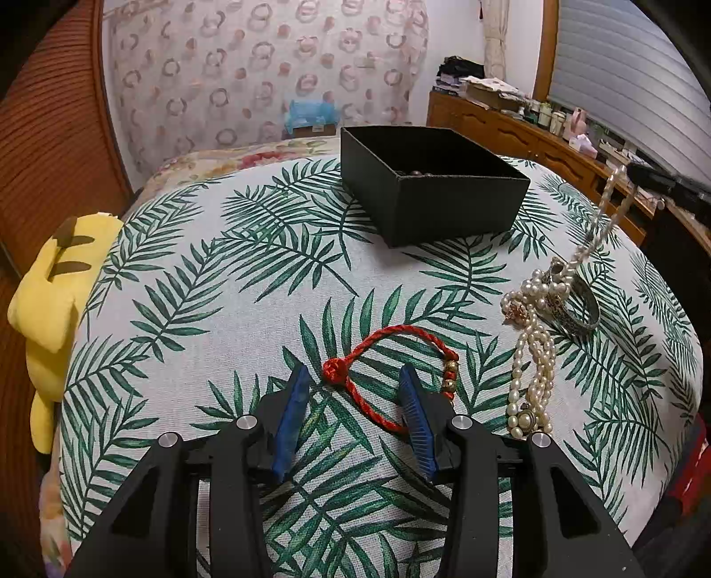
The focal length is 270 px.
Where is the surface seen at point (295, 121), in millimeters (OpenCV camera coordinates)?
(-421, -1277, 1591)

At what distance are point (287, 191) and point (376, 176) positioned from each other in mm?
109

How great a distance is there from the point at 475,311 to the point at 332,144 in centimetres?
122.4

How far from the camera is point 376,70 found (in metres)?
1.466

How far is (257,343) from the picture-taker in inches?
5.51

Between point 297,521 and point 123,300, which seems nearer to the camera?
point 297,521

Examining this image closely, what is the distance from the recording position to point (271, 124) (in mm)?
1610

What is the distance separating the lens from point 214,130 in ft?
4.826

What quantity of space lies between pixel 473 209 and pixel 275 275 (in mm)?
150

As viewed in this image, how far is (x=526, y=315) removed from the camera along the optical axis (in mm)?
151

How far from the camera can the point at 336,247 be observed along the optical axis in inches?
7.55

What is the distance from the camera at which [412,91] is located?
1.664 metres

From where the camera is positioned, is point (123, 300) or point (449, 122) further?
point (449, 122)

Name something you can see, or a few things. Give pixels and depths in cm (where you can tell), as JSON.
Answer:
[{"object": "silver bangle", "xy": [578, 311]}, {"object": "leaf-print cloth", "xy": [200, 311], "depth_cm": 15.2}]

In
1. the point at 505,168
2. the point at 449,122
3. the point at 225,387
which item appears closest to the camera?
the point at 225,387

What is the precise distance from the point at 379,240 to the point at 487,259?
0.279 feet

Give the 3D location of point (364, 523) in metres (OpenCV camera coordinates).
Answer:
(0.004, 0.091, 0.085)

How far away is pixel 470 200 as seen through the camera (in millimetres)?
175
